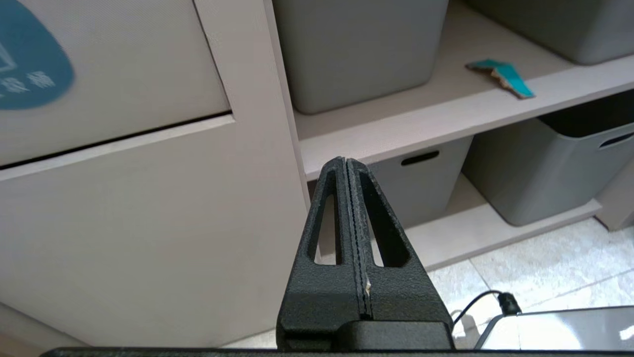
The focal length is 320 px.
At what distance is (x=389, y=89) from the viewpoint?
0.500 meters

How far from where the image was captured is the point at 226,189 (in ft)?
1.245

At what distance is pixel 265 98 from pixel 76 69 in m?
0.154

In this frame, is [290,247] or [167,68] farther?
[290,247]

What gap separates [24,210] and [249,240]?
0.814 feet

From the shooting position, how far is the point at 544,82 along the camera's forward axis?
505 mm

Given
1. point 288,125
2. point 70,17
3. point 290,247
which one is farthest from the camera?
point 290,247

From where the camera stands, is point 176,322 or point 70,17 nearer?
point 70,17

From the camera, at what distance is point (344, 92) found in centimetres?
47.9

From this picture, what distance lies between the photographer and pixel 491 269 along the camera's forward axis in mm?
761

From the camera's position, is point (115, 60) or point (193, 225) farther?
point (193, 225)

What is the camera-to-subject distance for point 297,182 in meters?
0.406

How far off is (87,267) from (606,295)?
981mm

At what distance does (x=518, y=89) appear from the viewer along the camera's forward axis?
485 millimetres

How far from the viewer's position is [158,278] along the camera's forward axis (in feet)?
1.524

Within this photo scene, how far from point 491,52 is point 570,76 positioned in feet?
0.424

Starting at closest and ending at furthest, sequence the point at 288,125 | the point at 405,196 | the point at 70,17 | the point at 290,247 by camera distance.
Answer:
the point at 70,17
the point at 288,125
the point at 290,247
the point at 405,196

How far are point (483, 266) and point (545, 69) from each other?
457 millimetres

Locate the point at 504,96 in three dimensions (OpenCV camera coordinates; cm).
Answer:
(28.7, -13.0, 49.0)

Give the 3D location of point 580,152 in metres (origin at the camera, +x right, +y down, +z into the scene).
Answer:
(0.491, -0.054, 0.596)

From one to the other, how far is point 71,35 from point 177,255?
290 millimetres

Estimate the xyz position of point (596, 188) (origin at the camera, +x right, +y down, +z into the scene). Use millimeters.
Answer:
(652, 16, 746)

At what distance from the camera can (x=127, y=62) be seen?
265 millimetres
